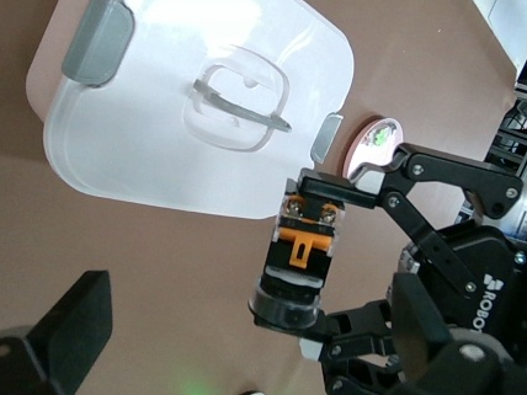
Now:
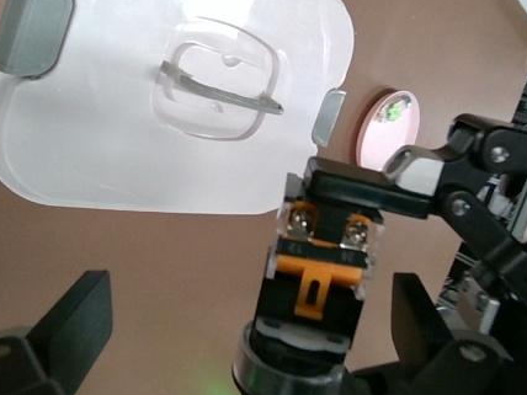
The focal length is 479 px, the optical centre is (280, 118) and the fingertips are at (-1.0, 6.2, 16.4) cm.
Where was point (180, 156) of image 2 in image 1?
[201, 162]
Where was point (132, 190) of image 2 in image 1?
[160, 188]
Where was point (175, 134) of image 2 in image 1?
[198, 142]
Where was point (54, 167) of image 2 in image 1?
[101, 163]
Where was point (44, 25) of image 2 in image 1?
[109, 43]
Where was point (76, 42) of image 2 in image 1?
[131, 59]
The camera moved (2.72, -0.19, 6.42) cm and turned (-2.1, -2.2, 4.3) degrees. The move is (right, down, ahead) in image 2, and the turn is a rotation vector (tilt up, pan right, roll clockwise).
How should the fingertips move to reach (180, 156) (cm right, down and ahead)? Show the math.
In image 1: (201, 162)
Lens distortion: small
Corrected for the turn = (201, 162) rotated by (2.1, 2.2, -4.3) degrees = (223, 149)
Shift in x = 223 - 180 = 43 px
Pixels from centre = 223 - 280 = -57 px
Depth = (focal length * move right - pixels from centre * move ahead) / shift = (479 * 2.72 - (-57) * 6.42) / 43 = (1302.88 - (-365.94)) / 43 = 1668.82 / 43 = 38.8 cm
Right of the camera = (x - centre x) * depth / focal length = (180 - 280) * 38.8 / 479 = -8.1 cm
Down from the camera = (y - centre y) * depth / focal length = (156 - 118) * 38.8 / 479 = 3.1 cm
From the fingertips = (right, down, depth) - fingertips = (-8.1, 3.1, 38.8) - (-1.0, 6.2, 16.4) = (-7.1, -3.1, 22.4) cm
Between the fingers? no
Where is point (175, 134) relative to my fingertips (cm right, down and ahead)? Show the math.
In image 1: (198, 142)
Lens distortion: small
Corrected for the turn = (198, 142) rotated by (2.1, 2.2, -4.3) degrees = (218, 130)
Shift in x = 218 - 175 = 43 px
Pixels from centre = 218 - 280 = -62 px
Depth = (focal length * move right - pixels from centre * move ahead) / shift = (479 * 2.72 - (-62) * 6.42) / 43 = (1302.88 - (-398.04)) / 43 = 1700.92 / 43 = 39.6 cm
Right of the camera = (x - centre x) * depth / focal length = (175 - 280) * 39.6 / 479 = -8.7 cm
Down from the camera = (y - centre y) * depth / focal length = (134 - 118) * 39.6 / 479 = 1.3 cm
From the fingertips = (right, down, depth) - fingertips = (-8.7, 1.3, 39.6) - (-1.0, 6.2, 16.4) = (-7.7, -4.9, 23.2) cm
Between the fingers? no
